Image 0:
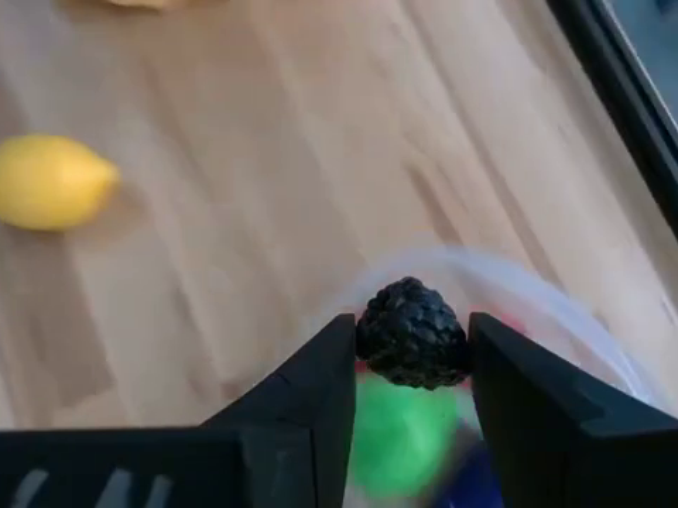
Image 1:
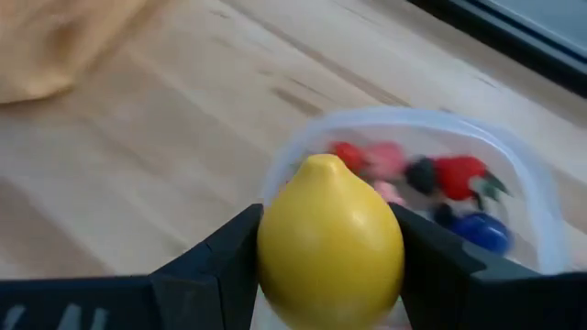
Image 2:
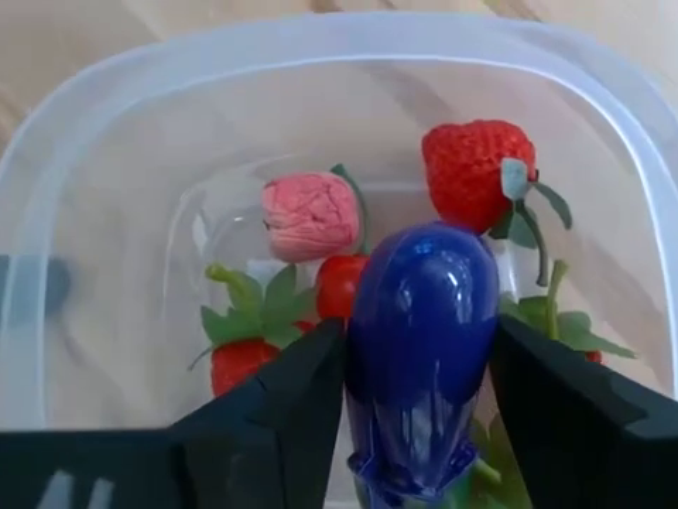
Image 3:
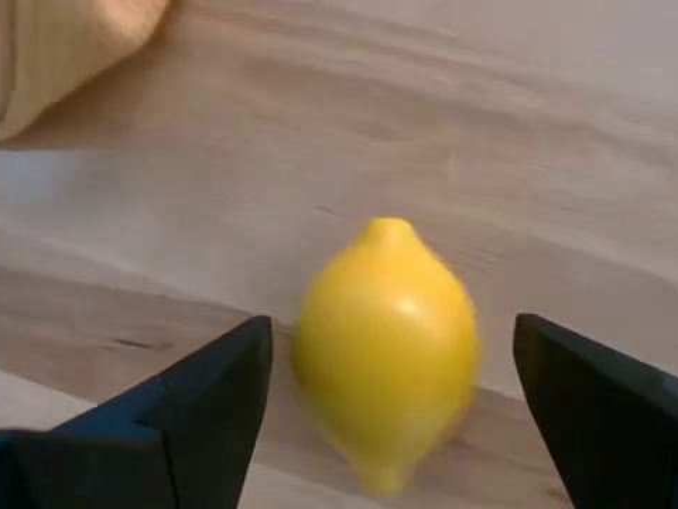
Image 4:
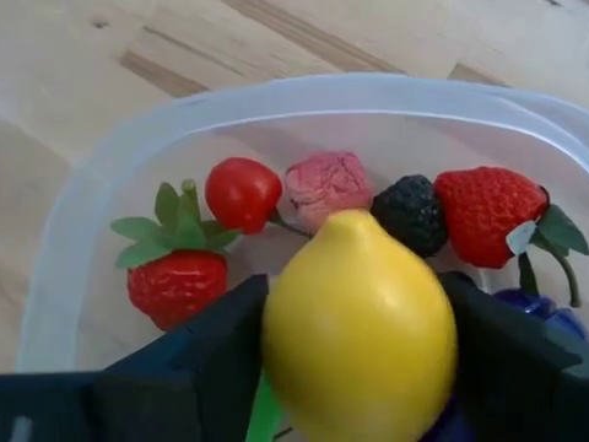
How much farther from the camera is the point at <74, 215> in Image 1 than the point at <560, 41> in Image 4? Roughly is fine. 7 cm
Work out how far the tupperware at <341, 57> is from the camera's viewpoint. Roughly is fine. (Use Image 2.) About 15 cm
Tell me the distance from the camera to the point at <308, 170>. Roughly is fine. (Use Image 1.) About 8 cm
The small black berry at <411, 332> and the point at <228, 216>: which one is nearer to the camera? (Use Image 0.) The small black berry at <411, 332>
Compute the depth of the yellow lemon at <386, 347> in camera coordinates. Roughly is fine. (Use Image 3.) About 10 cm
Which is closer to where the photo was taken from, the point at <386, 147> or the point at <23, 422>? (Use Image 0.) The point at <23, 422>
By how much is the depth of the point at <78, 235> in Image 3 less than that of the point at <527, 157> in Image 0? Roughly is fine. 12 cm
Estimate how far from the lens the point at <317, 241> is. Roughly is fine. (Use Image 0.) About 25 cm
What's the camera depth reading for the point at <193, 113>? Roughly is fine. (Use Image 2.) About 16 cm
